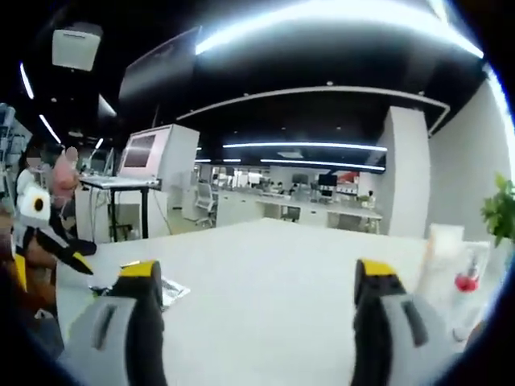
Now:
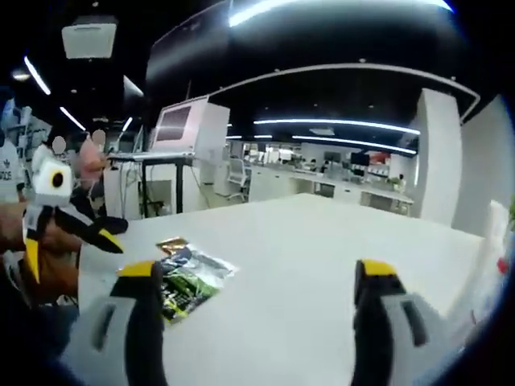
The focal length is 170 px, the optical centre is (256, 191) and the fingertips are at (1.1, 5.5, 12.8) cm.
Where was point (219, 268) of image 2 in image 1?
[170, 289]
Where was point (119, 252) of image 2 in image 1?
[89, 273]
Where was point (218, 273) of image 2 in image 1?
[170, 293]
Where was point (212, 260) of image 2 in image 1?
[166, 282]
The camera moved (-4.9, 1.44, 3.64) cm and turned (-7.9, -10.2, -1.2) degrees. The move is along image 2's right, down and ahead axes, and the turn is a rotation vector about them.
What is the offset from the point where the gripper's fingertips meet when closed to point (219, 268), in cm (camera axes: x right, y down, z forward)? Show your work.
In image 1: (170, 289)
Lens distortion: too large to triangulate
Depth by eye ≈ 26.1 cm
Right of the camera ≈ -6.4 cm
Down from the camera ≈ 13.1 cm
Offset = (right, down, depth) - fingertips = (-6.4, 13.1, 26.1) - (1.1, 5.5, 12.8) = (-7.5, 7.6, 13.3) cm
Is that point where the fingertips would close? no
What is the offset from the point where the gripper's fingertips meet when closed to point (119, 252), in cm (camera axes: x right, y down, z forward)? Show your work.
In image 1: (89, 273)
Lens distortion: too large to triangulate
Depth by eye ≈ 17.6 cm
Right of the camera ≈ -20.3 cm
Down from the camera ≈ 9.1 cm
Offset = (right, down, depth) - fingertips = (-20.3, 9.1, 17.6) - (1.1, 5.5, 12.8) = (-21.4, 3.6, 4.8) cm
Is that point where the fingertips would close? no
